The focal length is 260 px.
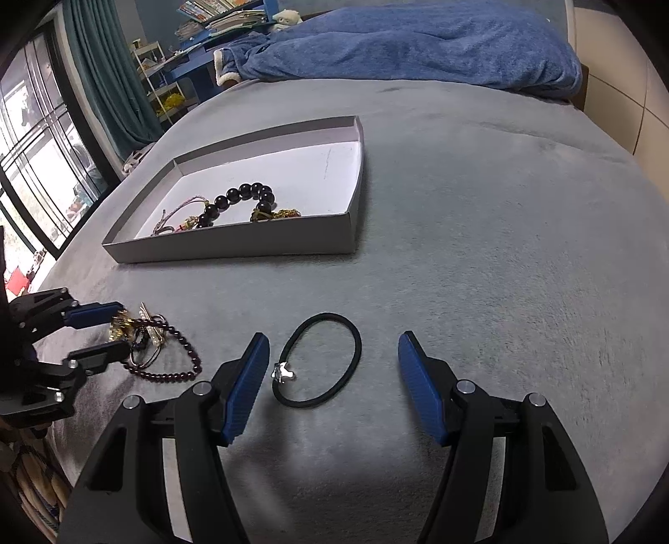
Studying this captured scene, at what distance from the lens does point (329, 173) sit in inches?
9.86

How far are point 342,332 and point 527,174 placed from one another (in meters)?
0.270

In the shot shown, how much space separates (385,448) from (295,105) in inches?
24.07

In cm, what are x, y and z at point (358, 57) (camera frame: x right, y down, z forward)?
(9.2, -74.0, 64.7)

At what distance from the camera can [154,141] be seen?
1366mm

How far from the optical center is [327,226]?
16.3 centimetres

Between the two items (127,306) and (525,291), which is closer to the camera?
(525,291)

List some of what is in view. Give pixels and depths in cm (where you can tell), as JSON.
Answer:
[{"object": "blue blanket", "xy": [410, 42]}, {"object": "flat gray box", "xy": [234, 247], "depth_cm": 18.9}, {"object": "black hair band", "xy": [319, 364]}, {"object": "small silver charm", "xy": [283, 372], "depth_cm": 13.4}]

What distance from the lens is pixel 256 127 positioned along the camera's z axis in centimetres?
42.9

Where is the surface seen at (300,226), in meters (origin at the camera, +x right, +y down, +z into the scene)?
(-0.020, -0.031, 0.165)

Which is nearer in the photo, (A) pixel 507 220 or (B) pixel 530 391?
(B) pixel 530 391

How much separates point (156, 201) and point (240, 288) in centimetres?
25.1

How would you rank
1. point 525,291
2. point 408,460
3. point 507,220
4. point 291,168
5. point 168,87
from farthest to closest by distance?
1. point 168,87
2. point 291,168
3. point 507,220
4. point 525,291
5. point 408,460

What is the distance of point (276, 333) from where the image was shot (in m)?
0.153

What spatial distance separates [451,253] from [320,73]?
904mm

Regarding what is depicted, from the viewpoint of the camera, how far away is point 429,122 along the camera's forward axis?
32.4 cm

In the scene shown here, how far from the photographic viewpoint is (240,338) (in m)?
0.155

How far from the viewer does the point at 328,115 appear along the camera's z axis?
1.298ft
